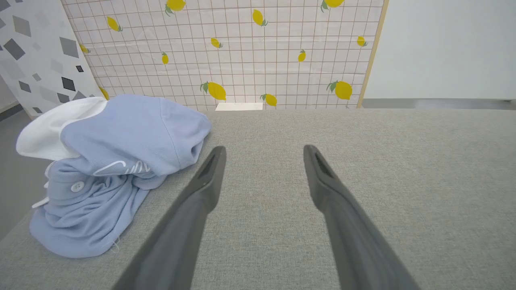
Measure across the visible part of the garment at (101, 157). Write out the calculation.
Real size ≈ 14.0 cm
Edge pixels: (53, 109), (143, 199)
Size in pixels = √((143 − 53)² + (199 − 109)²) = 127 px
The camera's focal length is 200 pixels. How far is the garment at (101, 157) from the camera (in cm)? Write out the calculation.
Distance = focal length × real size / size in pixels = 200 × 14.0 / 127 = 22.0 cm
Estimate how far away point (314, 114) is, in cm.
40.2
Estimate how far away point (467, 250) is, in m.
0.17
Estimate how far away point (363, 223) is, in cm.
6.1
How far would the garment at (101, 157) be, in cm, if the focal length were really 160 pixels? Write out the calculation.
Distance = focal length × real size / size in pixels = 160 × 14.0 / 127 = 17.6 cm
